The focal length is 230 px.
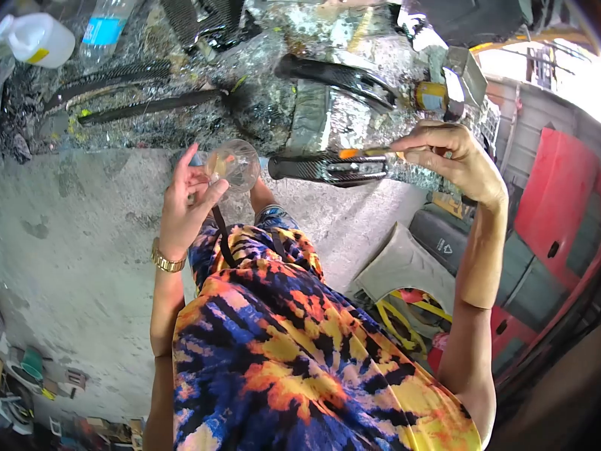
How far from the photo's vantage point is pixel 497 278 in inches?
9.51

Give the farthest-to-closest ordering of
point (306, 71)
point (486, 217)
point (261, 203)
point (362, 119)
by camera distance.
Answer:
point (261, 203) > point (362, 119) > point (306, 71) > point (486, 217)

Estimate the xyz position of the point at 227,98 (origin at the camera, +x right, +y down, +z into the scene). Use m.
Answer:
(-0.145, -0.257, 0.400)

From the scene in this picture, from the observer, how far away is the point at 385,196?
186.6 cm

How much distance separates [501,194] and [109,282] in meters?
1.624

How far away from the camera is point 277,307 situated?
317 millimetres

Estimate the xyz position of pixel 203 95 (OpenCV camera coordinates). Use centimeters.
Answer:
(-18.6, -25.4, 37.0)

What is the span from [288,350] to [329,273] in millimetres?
1810

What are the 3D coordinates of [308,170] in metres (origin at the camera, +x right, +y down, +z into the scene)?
(0.013, -0.092, 0.377)

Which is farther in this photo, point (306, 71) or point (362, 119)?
point (362, 119)

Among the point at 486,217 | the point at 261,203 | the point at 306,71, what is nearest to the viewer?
the point at 486,217

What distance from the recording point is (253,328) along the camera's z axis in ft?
0.836

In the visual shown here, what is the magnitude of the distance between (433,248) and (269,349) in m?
2.159

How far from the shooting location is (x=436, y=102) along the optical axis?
55.2cm

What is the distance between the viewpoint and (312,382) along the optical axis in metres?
0.196

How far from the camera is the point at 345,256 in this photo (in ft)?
6.427

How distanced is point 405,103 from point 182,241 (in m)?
0.734

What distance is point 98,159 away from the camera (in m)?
0.763

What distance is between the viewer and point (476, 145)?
178 millimetres

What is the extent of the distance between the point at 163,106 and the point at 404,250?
6.821 ft

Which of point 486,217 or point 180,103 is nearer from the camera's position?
point 486,217

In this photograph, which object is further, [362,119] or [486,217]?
[362,119]

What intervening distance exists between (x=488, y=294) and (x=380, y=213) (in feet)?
5.767
